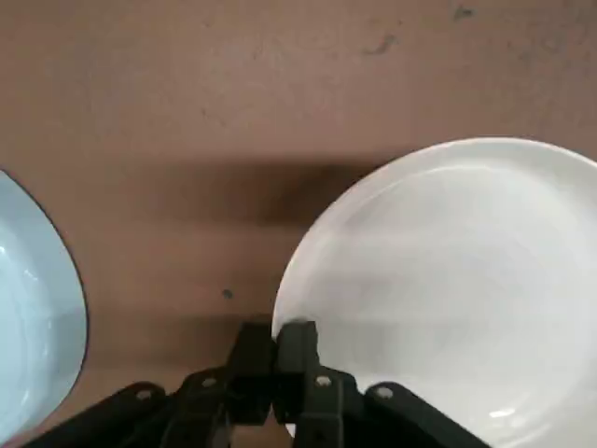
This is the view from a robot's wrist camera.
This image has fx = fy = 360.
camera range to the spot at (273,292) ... 18.0 cm.
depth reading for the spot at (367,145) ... 16.2 cm.
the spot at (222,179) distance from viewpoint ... 16.6 cm.
